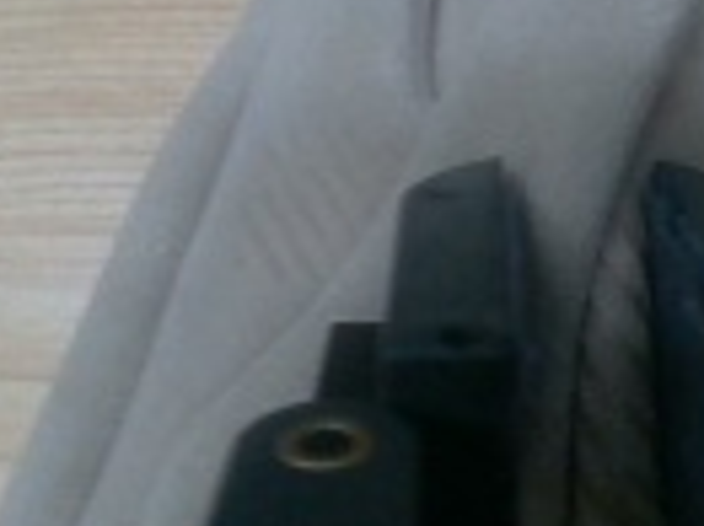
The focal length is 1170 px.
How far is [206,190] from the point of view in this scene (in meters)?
0.125

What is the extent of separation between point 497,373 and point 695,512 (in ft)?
0.062

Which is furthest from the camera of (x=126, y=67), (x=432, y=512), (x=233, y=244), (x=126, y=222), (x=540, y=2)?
(x=126, y=67)

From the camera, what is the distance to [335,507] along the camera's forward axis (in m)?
0.064

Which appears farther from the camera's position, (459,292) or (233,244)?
(233,244)

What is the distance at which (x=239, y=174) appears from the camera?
0.393 ft

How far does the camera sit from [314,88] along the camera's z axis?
119 mm

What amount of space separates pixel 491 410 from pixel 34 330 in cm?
8.5

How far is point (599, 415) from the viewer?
0.088 metres

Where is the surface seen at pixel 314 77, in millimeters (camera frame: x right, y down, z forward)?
(-4, -19, 119)

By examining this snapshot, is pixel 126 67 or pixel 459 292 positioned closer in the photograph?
pixel 459 292

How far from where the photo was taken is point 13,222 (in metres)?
0.152

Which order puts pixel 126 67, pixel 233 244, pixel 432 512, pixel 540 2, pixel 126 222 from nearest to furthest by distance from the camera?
pixel 432 512
pixel 540 2
pixel 233 244
pixel 126 222
pixel 126 67

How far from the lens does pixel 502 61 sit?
0.311 ft

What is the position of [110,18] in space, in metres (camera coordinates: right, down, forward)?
(-0.033, -0.034, 0.165)

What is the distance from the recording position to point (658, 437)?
8.6 centimetres

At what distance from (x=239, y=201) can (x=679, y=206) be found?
47 millimetres

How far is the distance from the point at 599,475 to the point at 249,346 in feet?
0.122

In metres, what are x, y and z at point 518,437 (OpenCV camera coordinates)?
(0.011, 0.011, 0.075)

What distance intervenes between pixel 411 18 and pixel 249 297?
3.3 centimetres

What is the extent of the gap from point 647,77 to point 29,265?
86 millimetres

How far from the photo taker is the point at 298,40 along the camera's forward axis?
12.4cm

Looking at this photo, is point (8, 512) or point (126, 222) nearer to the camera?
point (8, 512)
